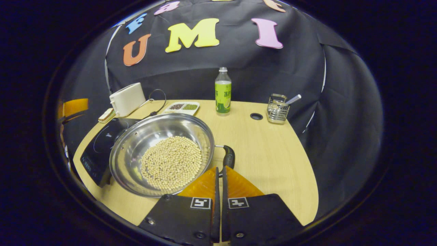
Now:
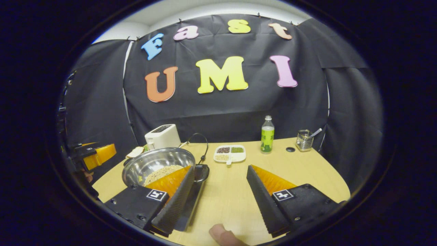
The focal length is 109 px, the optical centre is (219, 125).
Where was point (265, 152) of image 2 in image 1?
[220, 113]
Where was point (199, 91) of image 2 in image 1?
[167, 50]
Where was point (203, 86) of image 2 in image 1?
[171, 45]
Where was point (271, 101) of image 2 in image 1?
[246, 59]
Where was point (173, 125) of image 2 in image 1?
[137, 84]
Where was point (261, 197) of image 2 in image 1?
on the gripper
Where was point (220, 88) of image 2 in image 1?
[187, 45]
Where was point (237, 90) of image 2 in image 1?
[206, 47]
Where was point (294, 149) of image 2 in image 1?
[261, 118]
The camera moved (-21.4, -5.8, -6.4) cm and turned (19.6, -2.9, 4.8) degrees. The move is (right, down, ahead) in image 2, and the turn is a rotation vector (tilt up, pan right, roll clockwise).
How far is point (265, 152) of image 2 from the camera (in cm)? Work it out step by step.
In image 1: (220, 113)
Lens distortion: too large to triangulate
Estimated depth ≈ 51.6 cm
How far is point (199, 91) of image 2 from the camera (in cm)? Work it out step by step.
In image 1: (167, 50)
Lens distortion: too large to triangulate
Estimated depth ≈ 75.0 cm
